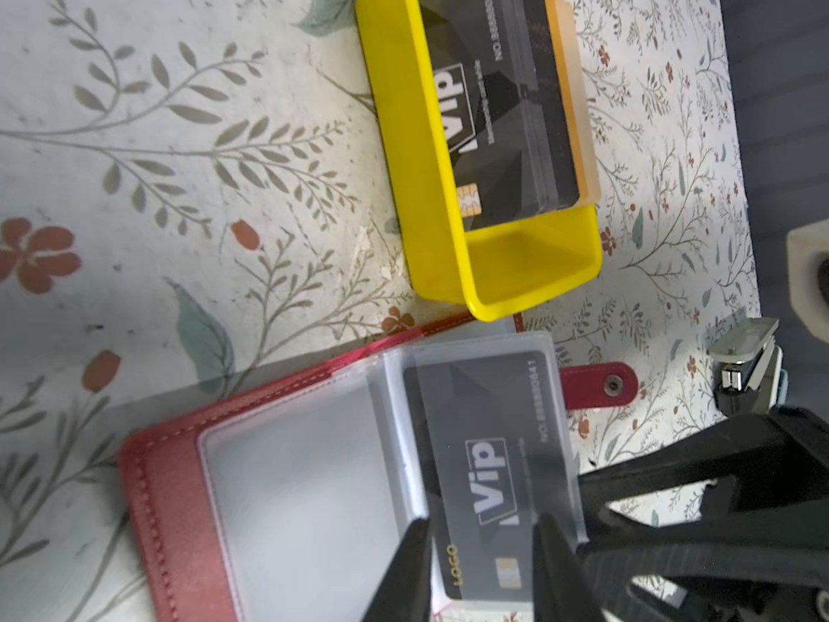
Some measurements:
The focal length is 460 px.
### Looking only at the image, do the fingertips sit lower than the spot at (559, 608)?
no

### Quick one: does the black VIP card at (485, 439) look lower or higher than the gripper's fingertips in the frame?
higher

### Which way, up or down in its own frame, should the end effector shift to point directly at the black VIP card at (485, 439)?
down

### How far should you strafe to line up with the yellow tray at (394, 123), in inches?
1.2 in to the left

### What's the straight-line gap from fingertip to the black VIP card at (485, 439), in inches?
2.3 in

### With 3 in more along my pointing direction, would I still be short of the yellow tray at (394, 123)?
yes

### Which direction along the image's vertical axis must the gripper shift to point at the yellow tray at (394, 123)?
up

